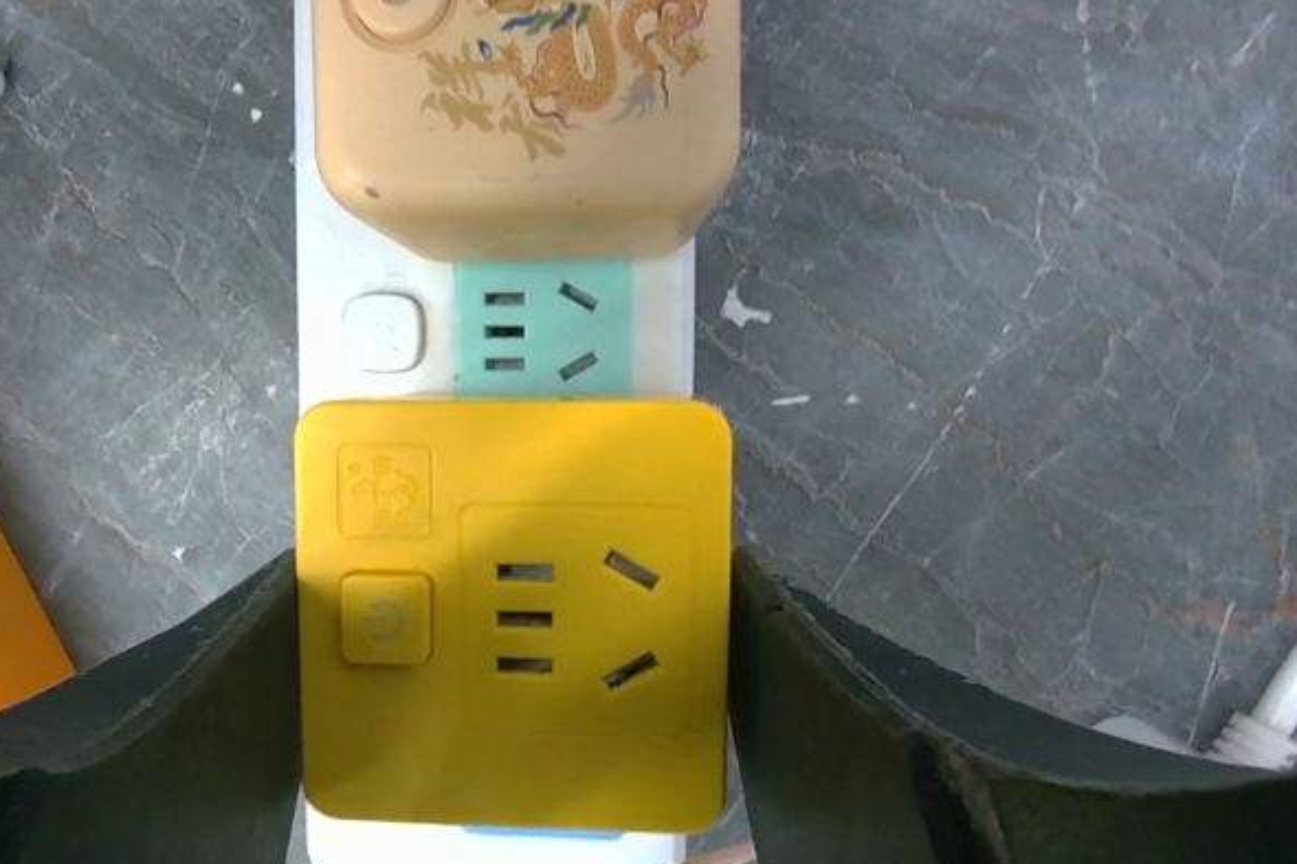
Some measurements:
**If the beige dragon-print plug near <526, 82> were perfectly sharp in this shot, would any blur on the white power strip come from it being in front of the focus or behind the focus?
(A) behind the focus (B) in front of the focus**
A

**Which side should I shove the white power strip from, right or left, so it slides out of the frame across the more distant side edge?
(A) right (B) left**
B

**Sliding the camera sideways to centre the white power strip, which way should it move, left or right?
(A) left (B) right**
A

**Viewed upside down, would the beige dragon-print plug near <526, 82> look higher in the photo than the white power strip?
(A) no (B) yes**
A

**Suppose a haze effect is added that grows stronger toward the bottom of the picture; which of the beige dragon-print plug near <526, 82> or the yellow cube plug near <548, 480> looks hazier?
(A) the yellow cube plug (B) the beige dragon-print plug**
A

**Comparing closeness to the camera, which of these claims is a mistake: the white power strip is nearer or the beige dragon-print plug near <526, 82> is nearer?
(A) the white power strip is nearer (B) the beige dragon-print plug is nearer**
A

